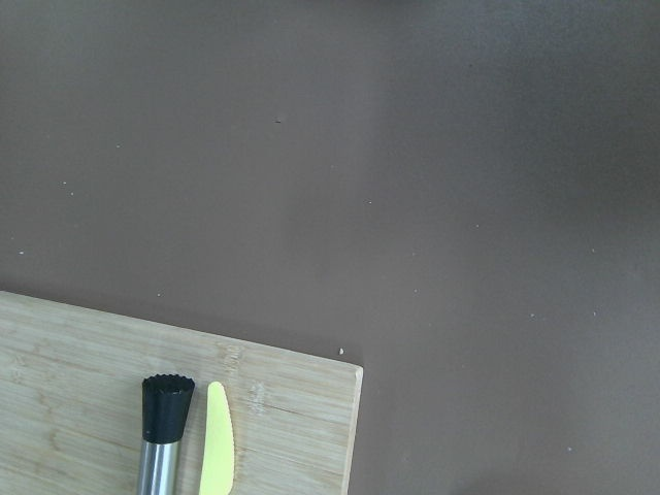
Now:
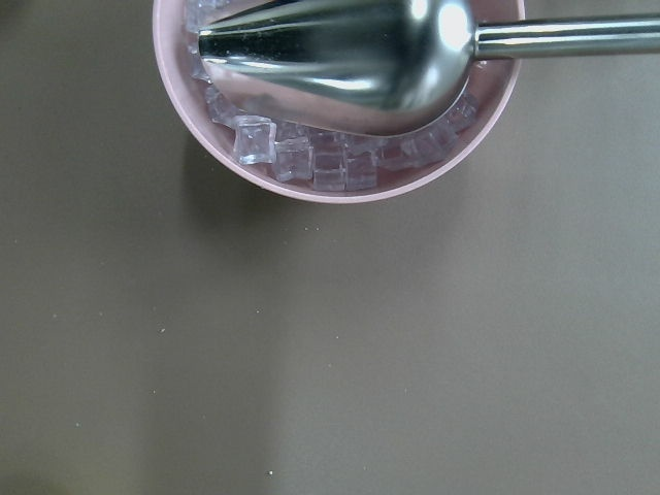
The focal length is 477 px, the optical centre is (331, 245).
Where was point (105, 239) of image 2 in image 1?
[595, 219]
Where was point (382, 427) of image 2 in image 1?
out of view
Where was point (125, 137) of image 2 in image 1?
[615, 87]
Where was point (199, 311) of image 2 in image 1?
out of view
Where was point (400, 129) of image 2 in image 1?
out of view
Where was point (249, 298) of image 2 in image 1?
out of view
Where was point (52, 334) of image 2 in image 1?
[530, 336]
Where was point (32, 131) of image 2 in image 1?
[490, 91]
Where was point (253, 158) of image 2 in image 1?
out of view
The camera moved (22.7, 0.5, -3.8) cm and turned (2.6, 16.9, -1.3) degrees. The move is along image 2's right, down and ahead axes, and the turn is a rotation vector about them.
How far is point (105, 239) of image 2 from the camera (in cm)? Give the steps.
In image 1: (595, 219)
Lens distortion: small
Without the rotation = (595, 219) rotated by (-2.6, -16.9, 1.3) degrees = (433, 246)
Shift in x = 433 - 105 = 328 px
Pixels from centre = 433 - 331 = 102 px
Depth = (focal length × move right - pixels from centre × move ahead) / shift = (477 × 22.7 - 102 × (-3.8)) / 328 = (10827.9 - (-387.6)) / 328 = 11215.5 / 328 = 34.2 cm
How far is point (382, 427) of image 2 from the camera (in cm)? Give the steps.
In image 1: out of view, so can't triangulate
Estimated depth ≈ 33.6 cm
